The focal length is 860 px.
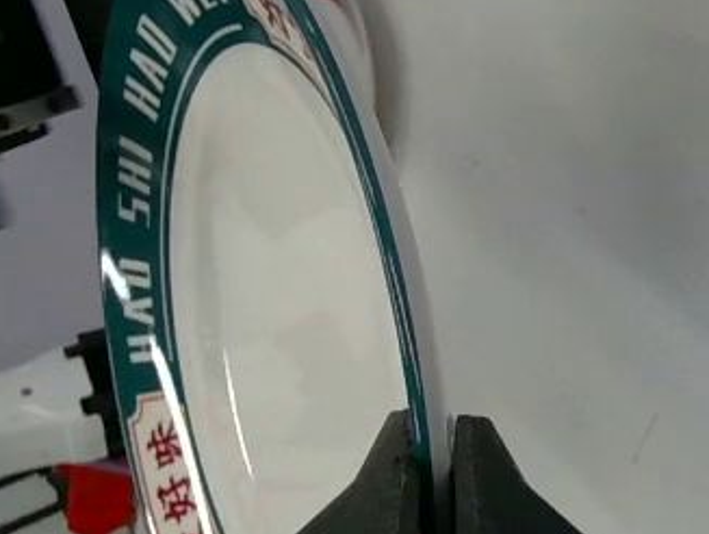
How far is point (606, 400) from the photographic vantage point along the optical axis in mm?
400

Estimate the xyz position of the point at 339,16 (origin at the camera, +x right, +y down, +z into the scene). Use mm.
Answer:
(-9, -164, 569)

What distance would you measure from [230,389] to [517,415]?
9.47 inches

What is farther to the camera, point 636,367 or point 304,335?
point 636,367

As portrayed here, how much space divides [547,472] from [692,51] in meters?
0.22

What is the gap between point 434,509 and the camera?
0.373 ft

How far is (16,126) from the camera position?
31.0 centimetres

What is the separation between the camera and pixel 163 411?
284mm

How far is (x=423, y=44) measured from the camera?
0.51 metres

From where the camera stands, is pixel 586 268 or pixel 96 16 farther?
pixel 586 268

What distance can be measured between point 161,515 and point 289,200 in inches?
5.10

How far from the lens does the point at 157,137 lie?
25.8 cm

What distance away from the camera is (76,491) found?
105.9 cm

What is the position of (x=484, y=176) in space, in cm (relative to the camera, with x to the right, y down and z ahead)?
(7.2, -4.9, 46.7)

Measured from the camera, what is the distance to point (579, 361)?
1.355ft

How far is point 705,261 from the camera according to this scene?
1.133ft

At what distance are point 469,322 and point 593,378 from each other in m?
0.10

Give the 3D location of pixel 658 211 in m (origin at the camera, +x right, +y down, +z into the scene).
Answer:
(0.133, -0.024, 0.364)

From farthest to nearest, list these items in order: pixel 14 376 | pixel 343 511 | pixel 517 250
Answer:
pixel 14 376 → pixel 517 250 → pixel 343 511

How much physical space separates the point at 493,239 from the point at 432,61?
0.11m

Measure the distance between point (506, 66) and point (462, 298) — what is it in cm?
13.3

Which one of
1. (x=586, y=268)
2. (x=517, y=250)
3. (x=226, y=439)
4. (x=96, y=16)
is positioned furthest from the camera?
(x=517, y=250)

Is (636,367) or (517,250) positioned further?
(517,250)
